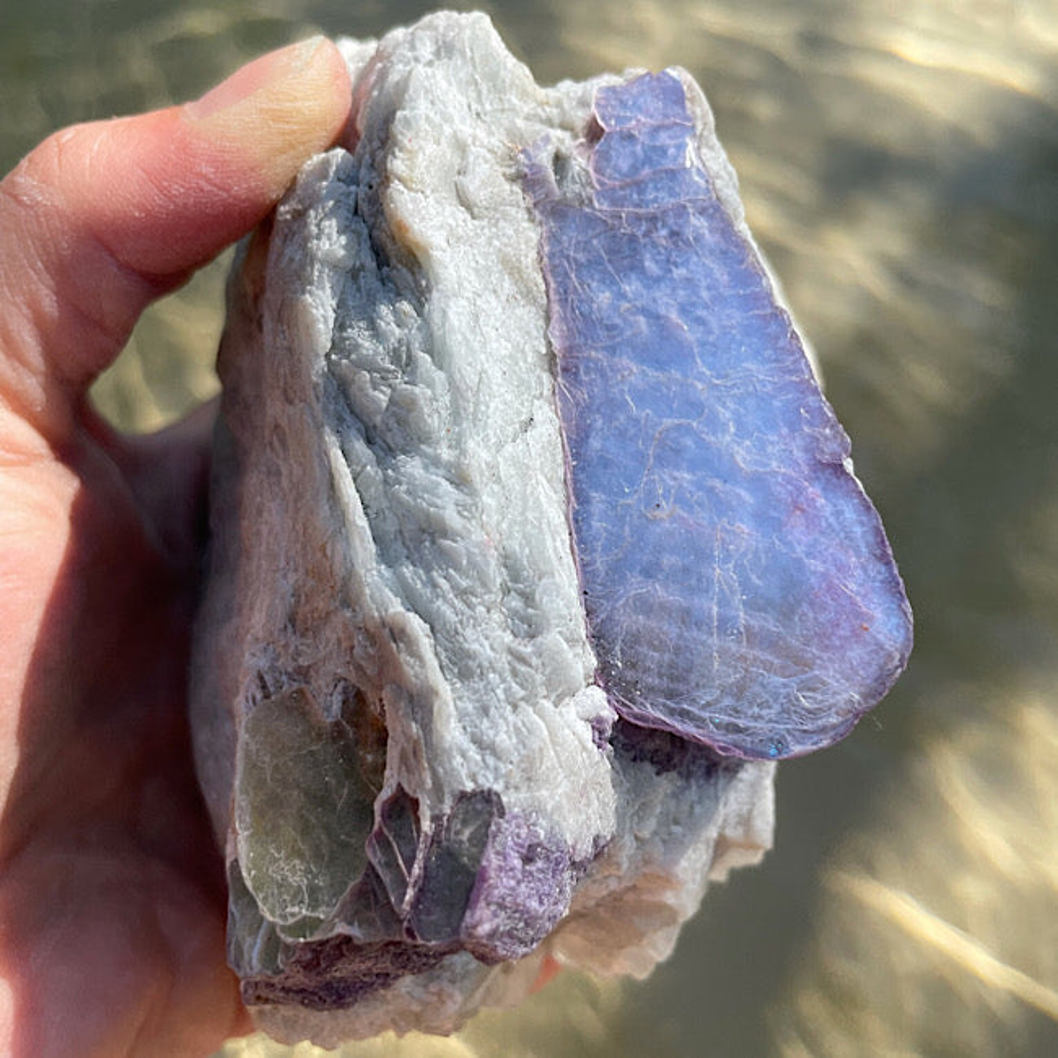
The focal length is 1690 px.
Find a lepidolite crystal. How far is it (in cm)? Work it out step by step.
Pixel: (511, 544)
Edges: (454, 1024), (560, 88)
Size in the image = √((560 − 454)² + (1024 − 88)²) = 942 px
True size ≈ 10.8 cm
Depth = focal length × true size / size in the image = 1690 × 10.8 / 942 = 19.4 cm
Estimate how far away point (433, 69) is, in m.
0.205
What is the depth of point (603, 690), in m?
0.191
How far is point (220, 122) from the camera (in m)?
0.220
